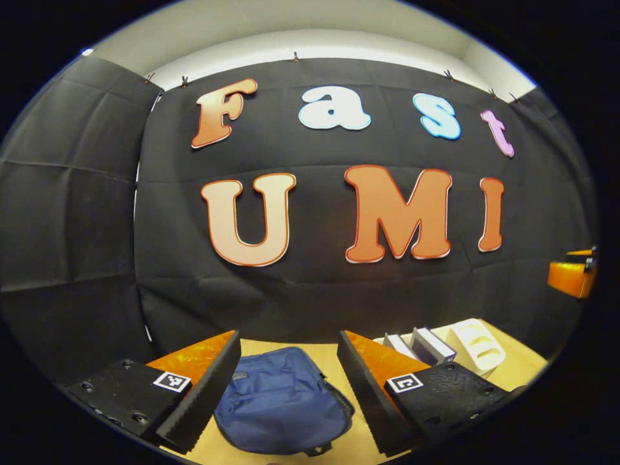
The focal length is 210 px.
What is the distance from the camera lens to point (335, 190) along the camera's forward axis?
1.969 ft

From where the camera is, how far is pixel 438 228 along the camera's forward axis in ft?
1.834

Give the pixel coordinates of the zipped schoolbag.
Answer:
(281, 403)

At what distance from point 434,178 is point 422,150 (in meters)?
0.113

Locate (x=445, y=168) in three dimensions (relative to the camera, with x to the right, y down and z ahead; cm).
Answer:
(44.9, -23.4, 54.2)

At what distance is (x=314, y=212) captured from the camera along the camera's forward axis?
0.605 metres

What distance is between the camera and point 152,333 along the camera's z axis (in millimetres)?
605

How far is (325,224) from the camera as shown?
0.606 m

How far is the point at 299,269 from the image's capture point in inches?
24.33

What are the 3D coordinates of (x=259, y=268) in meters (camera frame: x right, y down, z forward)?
(-0.160, 0.132, 0.632)

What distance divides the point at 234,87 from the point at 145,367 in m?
0.968

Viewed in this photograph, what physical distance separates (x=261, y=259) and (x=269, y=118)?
1.785 ft

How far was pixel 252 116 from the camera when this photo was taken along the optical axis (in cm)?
60.6

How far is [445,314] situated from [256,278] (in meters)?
0.719

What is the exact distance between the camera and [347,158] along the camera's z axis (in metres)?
0.597
